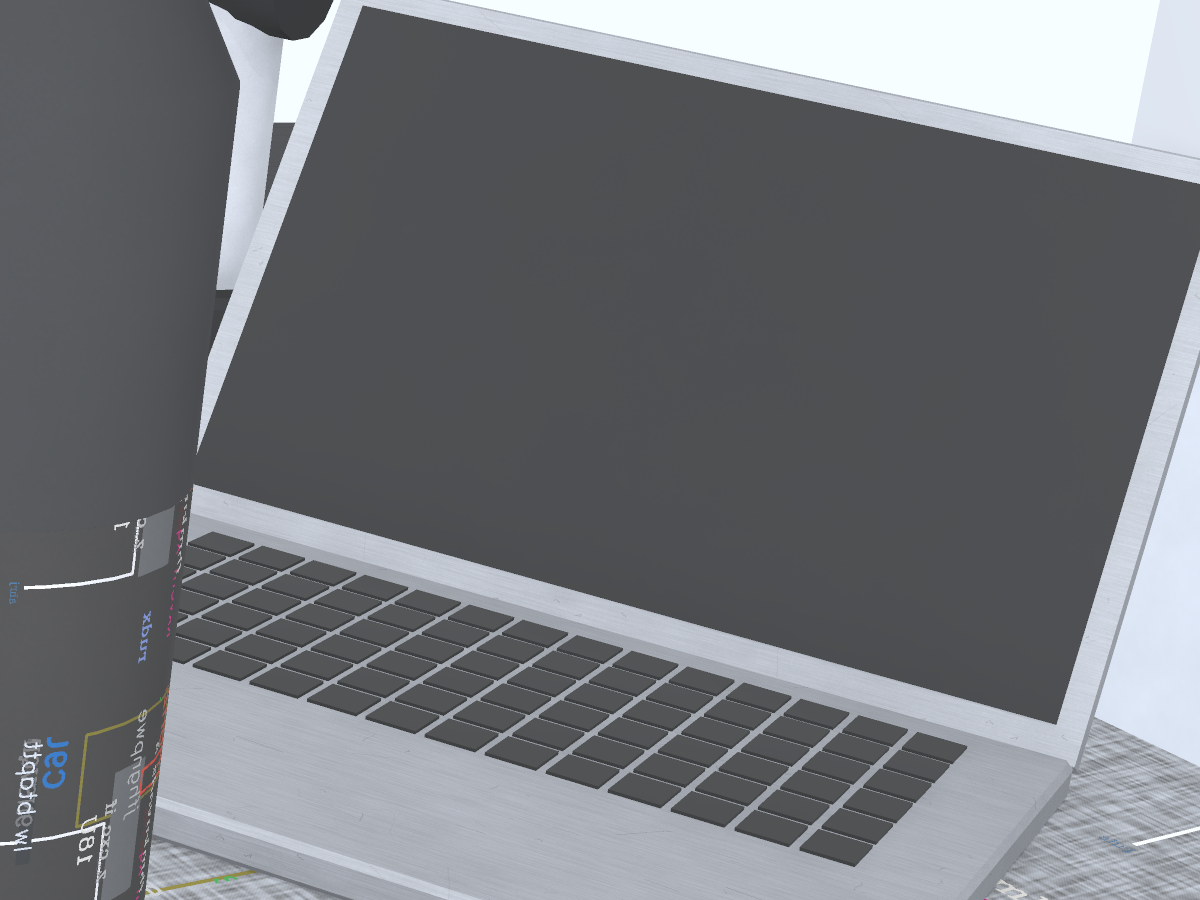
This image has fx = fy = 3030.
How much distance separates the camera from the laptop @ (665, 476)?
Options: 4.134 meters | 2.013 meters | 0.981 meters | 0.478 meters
0.981 meters
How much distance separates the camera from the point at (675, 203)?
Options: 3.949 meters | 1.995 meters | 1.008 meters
1.008 meters
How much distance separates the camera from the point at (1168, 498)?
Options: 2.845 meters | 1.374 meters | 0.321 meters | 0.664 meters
2.845 meters
